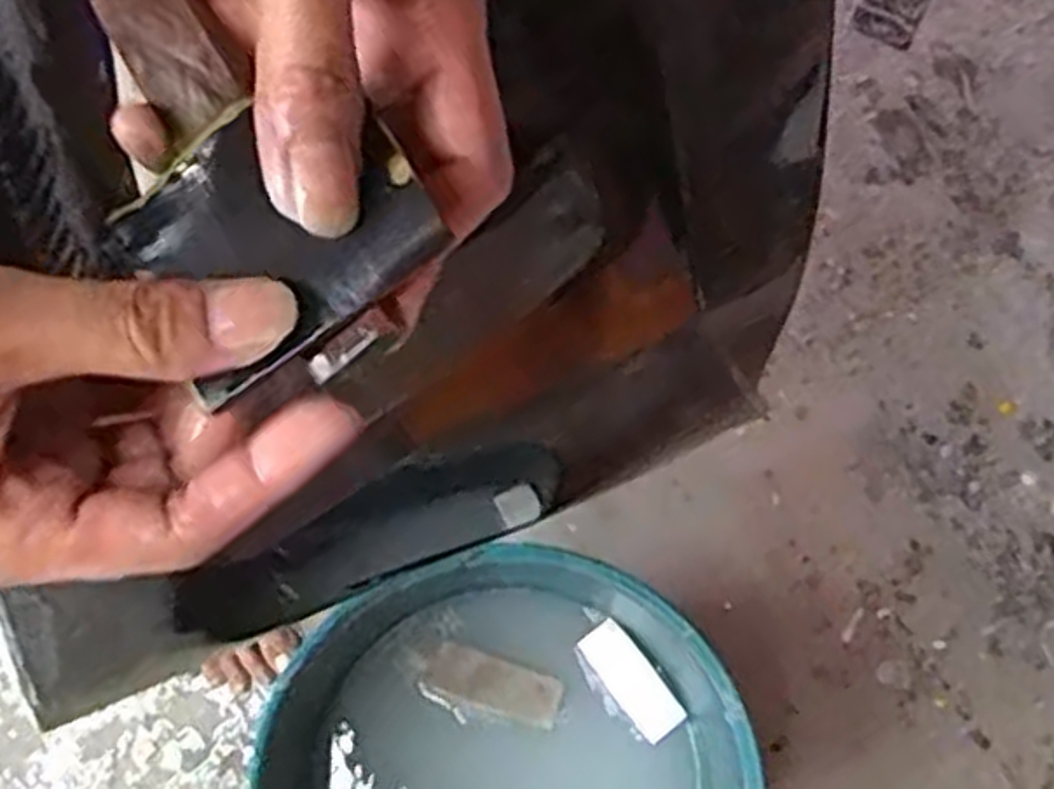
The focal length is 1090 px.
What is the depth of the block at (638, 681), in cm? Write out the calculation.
Opposite edges: (590, 630), (671, 732)
Real size ≈ 9.5 cm
Apparent size = √((671 − 590)² + (732 − 630)²) = 130 px
Depth = focal length × real size / apparent size = 1090 × 9.5 / 130 = 79.7 cm
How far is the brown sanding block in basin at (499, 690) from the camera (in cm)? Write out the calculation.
Opposite edges: (420, 667), (557, 716)
Real size ≈ 10.6 cm
Apparent size = √((557 − 420)² + (716 − 667)²) = 145 px
Depth = focal length × real size / apparent size = 1090 × 10.6 / 145 = 79.7 cm
